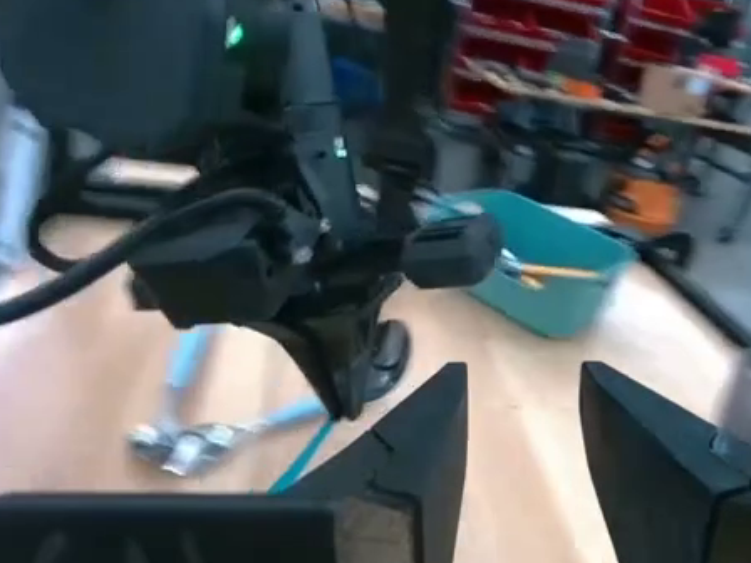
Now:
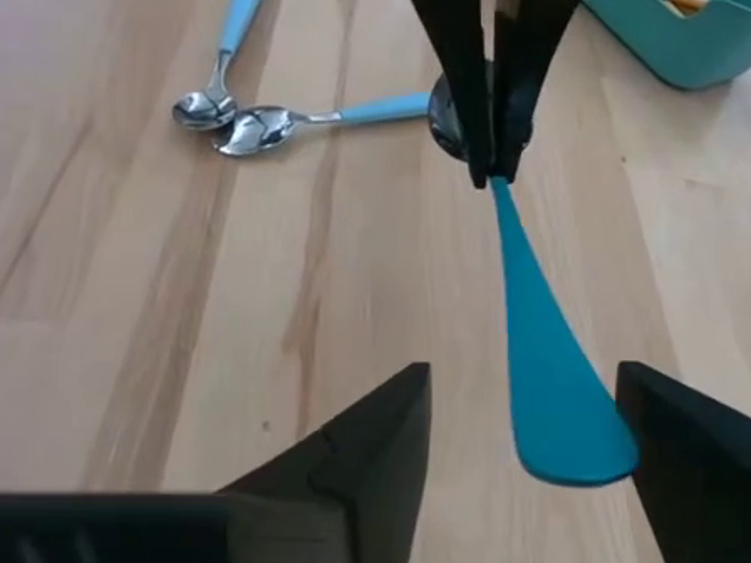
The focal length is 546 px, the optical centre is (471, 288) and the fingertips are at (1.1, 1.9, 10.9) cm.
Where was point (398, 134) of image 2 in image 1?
[307, 430]
